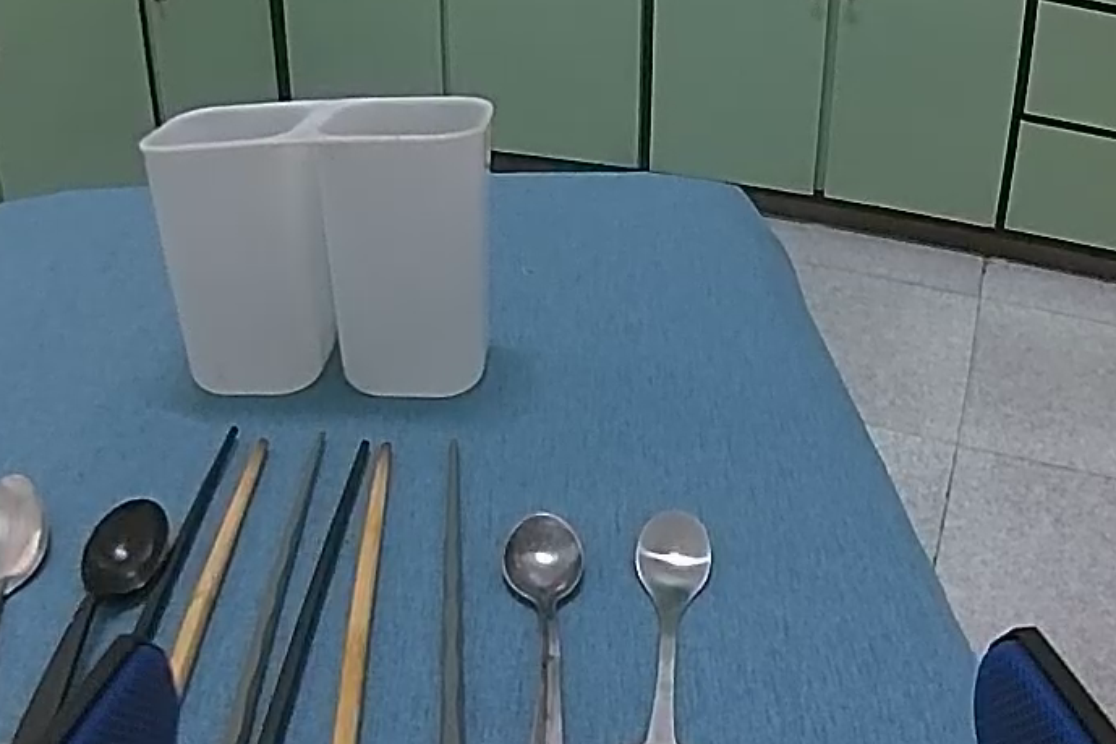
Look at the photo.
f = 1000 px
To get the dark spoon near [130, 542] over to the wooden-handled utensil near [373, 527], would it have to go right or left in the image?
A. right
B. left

A

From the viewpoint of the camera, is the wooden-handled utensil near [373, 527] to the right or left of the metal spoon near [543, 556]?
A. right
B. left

B

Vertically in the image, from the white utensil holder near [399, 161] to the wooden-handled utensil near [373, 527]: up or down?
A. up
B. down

B

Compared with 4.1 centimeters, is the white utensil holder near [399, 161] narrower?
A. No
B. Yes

A

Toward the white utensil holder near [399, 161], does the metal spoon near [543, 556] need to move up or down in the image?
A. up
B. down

A

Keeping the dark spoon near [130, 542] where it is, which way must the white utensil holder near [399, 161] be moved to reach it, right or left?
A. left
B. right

A

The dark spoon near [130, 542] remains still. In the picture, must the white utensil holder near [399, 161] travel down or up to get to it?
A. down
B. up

A

